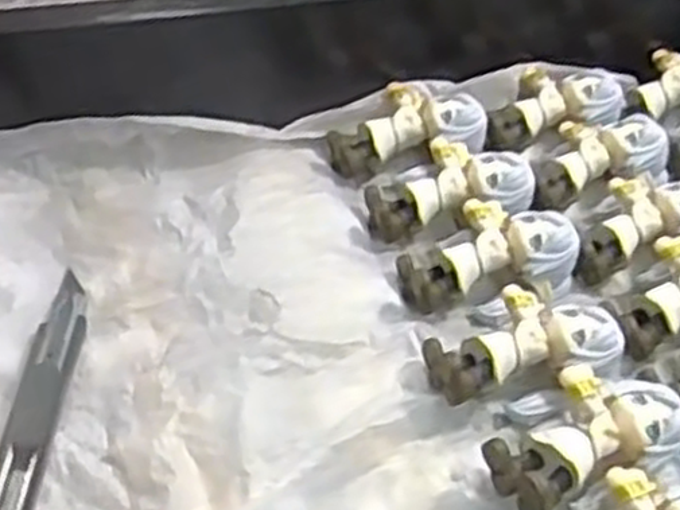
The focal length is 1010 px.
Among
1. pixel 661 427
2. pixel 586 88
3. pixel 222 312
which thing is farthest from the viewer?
pixel 586 88

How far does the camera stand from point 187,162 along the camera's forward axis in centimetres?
40.0

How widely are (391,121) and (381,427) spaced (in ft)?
0.455

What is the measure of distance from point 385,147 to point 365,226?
0.035 meters

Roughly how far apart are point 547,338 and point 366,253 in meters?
0.080

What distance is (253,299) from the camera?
0.341 m

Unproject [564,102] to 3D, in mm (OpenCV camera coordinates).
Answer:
(93, -63, 427)

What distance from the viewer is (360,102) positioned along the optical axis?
0.418 m

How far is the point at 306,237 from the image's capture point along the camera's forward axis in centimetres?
37.0

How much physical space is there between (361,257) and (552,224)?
69 mm

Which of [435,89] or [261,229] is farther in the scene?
[435,89]

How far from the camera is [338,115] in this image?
41.3 cm

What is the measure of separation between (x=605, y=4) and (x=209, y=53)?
0.188 m

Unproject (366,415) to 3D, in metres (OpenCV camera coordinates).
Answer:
(0.009, 0.051, 0.321)

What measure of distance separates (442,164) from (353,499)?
0.141m

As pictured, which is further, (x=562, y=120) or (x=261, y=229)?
(x=562, y=120)

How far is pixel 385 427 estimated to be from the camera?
1.041 feet

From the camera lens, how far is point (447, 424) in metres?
0.326

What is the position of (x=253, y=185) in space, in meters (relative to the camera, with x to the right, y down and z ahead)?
(-0.033, -0.027, 0.385)

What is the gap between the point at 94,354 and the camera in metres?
0.336

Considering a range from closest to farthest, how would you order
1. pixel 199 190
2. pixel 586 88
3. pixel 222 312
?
pixel 222 312
pixel 199 190
pixel 586 88

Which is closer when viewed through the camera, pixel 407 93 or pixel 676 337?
pixel 676 337

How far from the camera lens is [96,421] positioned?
1.050 feet
